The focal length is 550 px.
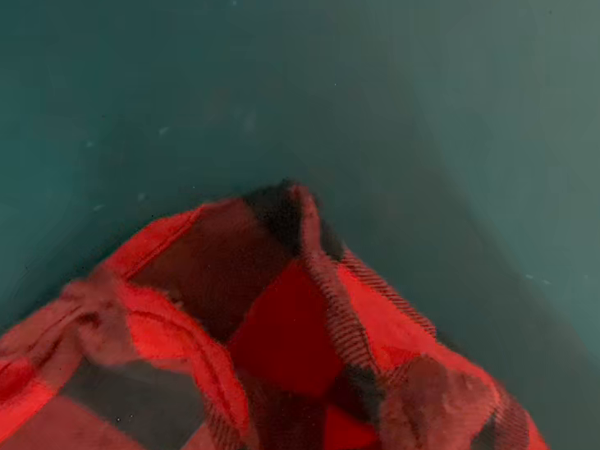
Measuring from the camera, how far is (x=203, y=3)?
0.168 m

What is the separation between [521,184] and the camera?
8.09 inches

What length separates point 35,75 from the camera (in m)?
0.157

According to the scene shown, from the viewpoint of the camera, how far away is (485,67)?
0.648 ft

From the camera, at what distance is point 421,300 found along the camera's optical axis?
195 mm

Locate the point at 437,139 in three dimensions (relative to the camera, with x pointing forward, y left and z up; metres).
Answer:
(0.193, -0.050, 0.029)

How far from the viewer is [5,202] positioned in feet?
0.517

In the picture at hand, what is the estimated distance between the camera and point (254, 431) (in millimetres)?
172

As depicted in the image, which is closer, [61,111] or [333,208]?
[61,111]

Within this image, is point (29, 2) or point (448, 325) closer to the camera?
point (29, 2)

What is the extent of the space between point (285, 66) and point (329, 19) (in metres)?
0.021

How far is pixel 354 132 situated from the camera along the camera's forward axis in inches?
7.23

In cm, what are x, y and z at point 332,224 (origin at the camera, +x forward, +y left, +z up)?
(18.2, -1.2, 0.0)

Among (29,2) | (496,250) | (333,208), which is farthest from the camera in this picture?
(496,250)

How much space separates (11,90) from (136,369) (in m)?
0.074

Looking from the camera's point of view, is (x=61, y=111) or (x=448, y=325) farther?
(x=448, y=325)

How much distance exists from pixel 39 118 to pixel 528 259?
0.169 meters

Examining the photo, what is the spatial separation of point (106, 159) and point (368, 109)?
8.0 centimetres

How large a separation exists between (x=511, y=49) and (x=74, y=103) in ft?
0.486

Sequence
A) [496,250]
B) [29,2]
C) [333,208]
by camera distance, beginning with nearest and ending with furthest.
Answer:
1. [29,2]
2. [333,208]
3. [496,250]

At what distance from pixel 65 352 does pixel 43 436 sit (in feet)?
0.066

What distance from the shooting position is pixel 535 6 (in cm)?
20.2

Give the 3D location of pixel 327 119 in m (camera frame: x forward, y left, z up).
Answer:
(0.181, -0.011, 0.032)
